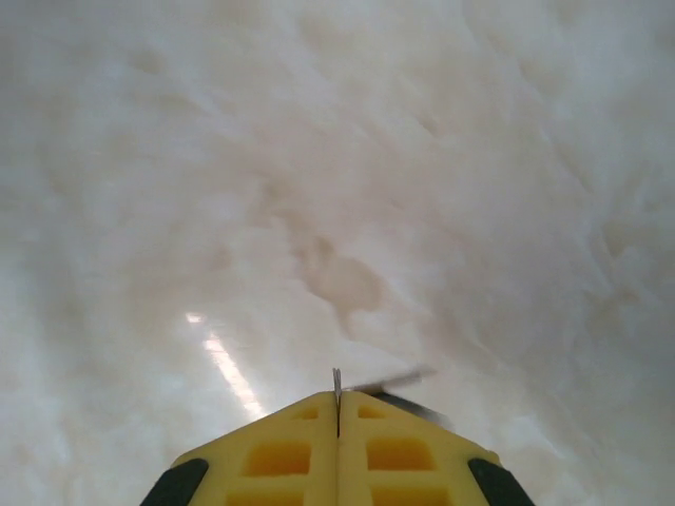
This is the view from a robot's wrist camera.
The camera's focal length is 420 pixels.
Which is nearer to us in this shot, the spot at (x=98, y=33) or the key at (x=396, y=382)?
The key at (x=396, y=382), by the look of it.

